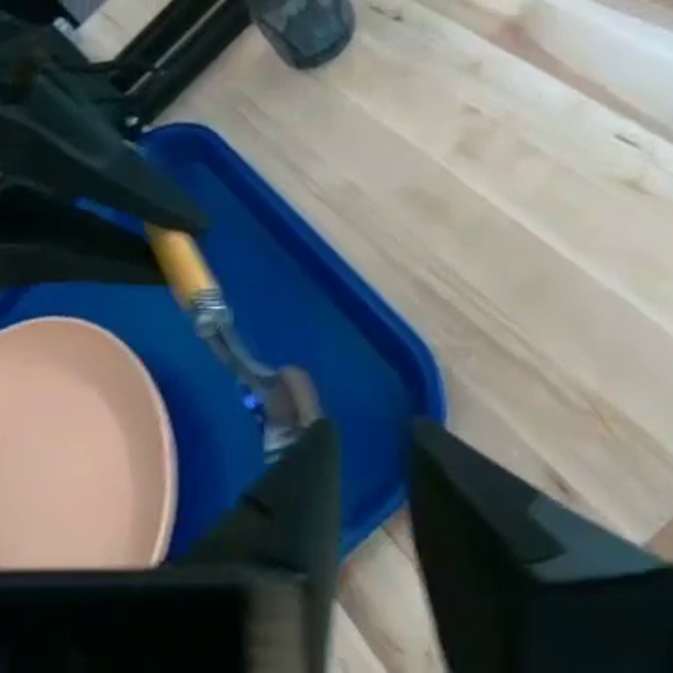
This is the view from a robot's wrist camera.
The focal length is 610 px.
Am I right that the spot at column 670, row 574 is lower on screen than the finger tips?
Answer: yes
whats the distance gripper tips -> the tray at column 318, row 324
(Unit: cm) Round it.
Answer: 28
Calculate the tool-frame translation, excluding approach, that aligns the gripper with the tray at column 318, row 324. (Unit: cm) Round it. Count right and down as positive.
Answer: [-1, 7]
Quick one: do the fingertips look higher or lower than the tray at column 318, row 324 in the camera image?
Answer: lower
